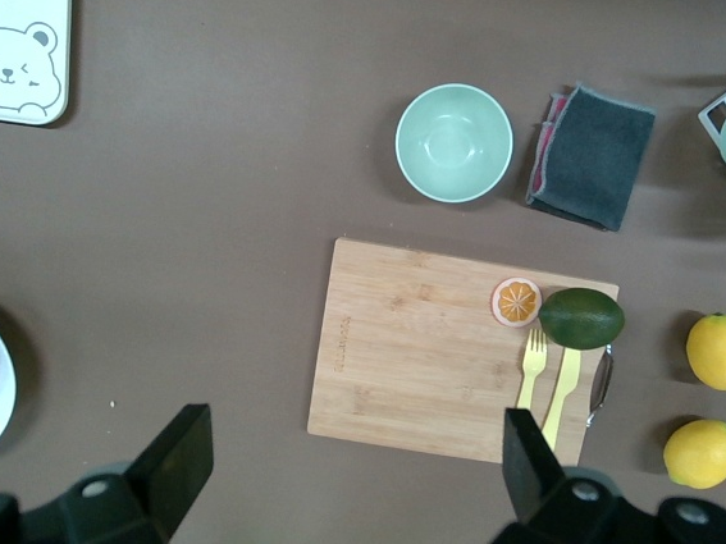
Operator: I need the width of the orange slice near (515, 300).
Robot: about 2 in
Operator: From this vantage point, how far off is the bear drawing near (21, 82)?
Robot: about 22 in
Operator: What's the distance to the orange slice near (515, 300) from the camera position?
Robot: about 22 in
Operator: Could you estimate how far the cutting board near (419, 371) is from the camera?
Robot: about 23 in
